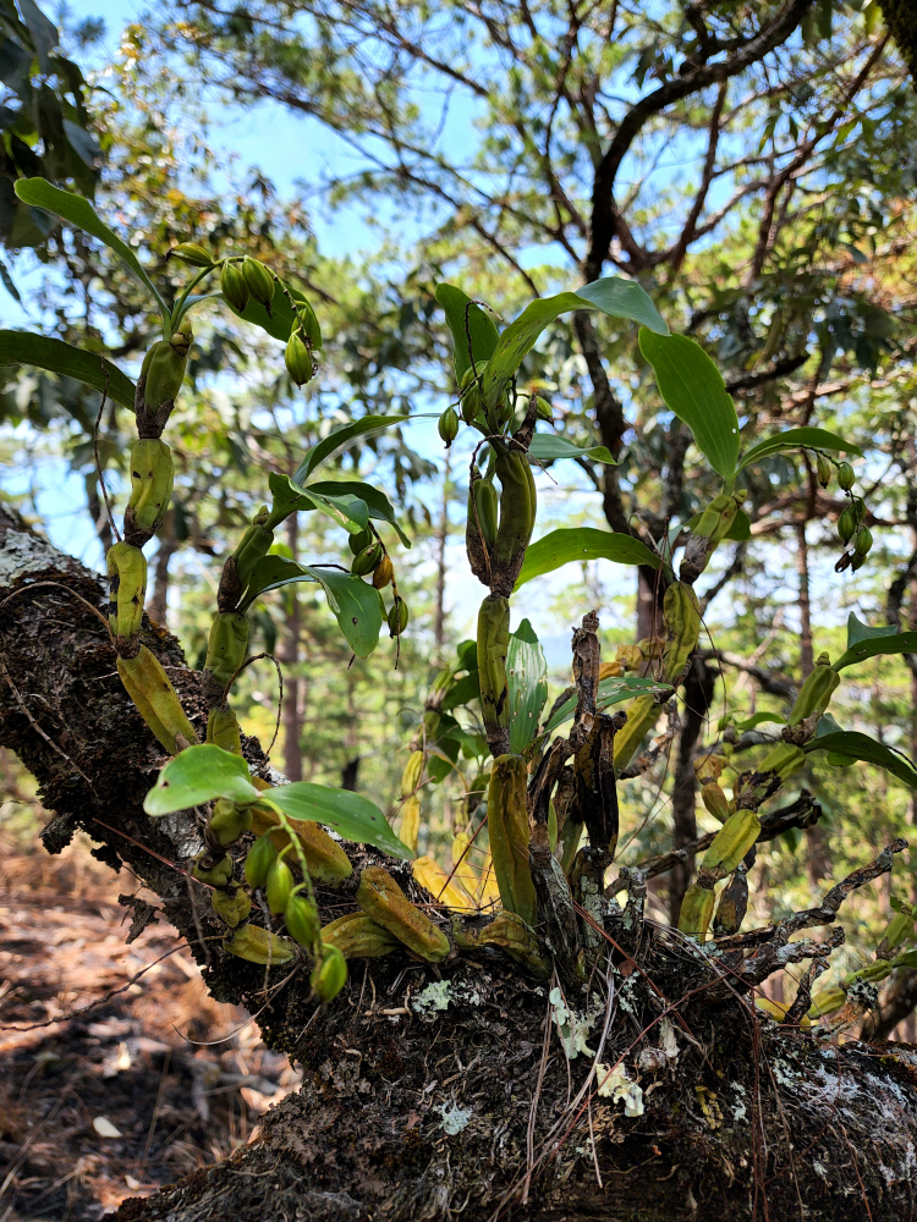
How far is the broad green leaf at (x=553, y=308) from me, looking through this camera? 33.8 centimetres
